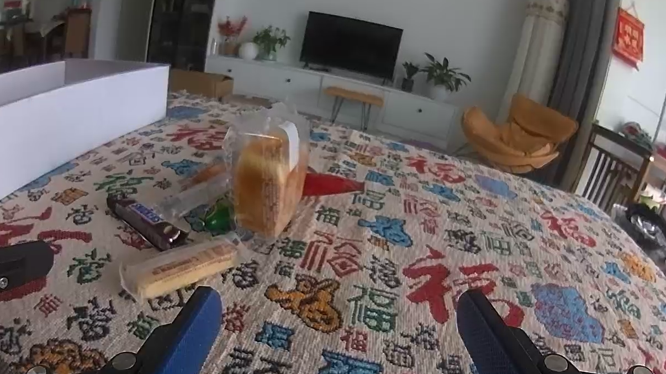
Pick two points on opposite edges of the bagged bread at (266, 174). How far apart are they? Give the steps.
Real span ~ 10.8 cm
Endpoints: (266, 108), (266, 236)
Span in pixels = 236 - 108 = 128 px
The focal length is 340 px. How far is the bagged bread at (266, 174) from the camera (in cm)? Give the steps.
Depth = focal length * real span / span in pixels = 340 * 10.8 / 128 = 28.7 cm
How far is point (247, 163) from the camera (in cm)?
26.1
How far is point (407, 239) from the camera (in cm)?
36.1
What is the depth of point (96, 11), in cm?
295.1
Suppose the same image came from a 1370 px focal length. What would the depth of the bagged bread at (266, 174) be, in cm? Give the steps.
Depth = focal length * real span / span in pixels = 1370 * 10.8 / 128 = 115.6 cm
